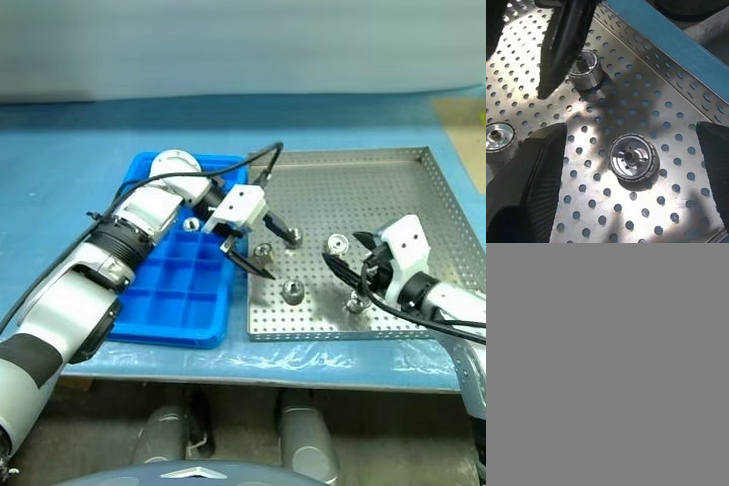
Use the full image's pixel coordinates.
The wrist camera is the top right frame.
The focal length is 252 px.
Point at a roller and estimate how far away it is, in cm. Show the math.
Position in the image: (633, 157)
Opposite edges: (617, 139), (648, 179)
Span in pixels = sqrt((648 - 617)^2 + (179 - 139)^2) = 51 px
Actual span: about 4.0 cm
Depth = focal length * actual span / span in pixels = 252 * 4.0 / 51 = 19.8 cm
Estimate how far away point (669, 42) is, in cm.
26.0
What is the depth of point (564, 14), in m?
0.15
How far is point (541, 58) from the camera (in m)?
0.15
